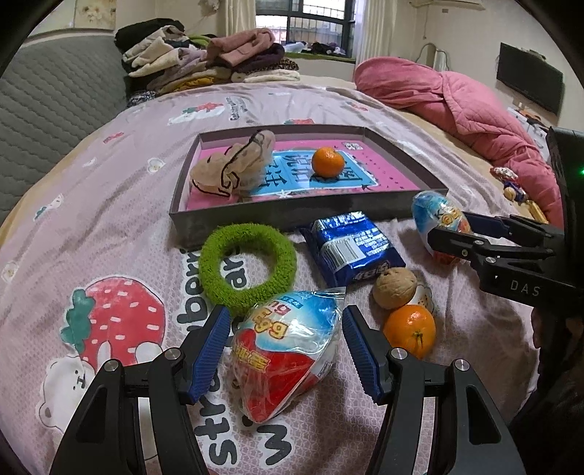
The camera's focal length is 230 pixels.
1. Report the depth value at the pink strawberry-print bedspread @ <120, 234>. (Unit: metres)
0.194 m
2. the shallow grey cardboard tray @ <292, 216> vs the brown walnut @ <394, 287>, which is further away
The shallow grey cardboard tray
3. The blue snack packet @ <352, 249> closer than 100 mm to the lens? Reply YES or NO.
NO
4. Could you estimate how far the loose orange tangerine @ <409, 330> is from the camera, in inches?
4.6 in
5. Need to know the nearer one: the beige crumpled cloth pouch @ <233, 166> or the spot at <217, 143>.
The beige crumpled cloth pouch @ <233, 166>
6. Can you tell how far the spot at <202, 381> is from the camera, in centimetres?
6.9 cm
